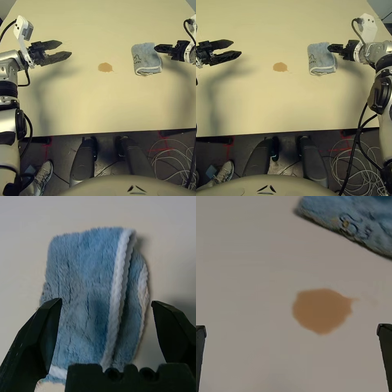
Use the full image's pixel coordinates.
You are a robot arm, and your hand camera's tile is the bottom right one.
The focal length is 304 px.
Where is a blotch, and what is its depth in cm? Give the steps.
Pixel: (322, 309)
Edges: (295, 298), (345, 320)
Apparent size = sqrt((345 - 295)^2 + (320 - 298)^2) = 55 px
True size ≈ 5.0 cm
Distance = focal length * true size / apparent size = 304 * 5.0 / 55 = 27.6 cm
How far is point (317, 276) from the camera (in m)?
0.316
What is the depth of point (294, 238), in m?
0.354
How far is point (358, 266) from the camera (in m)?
0.340
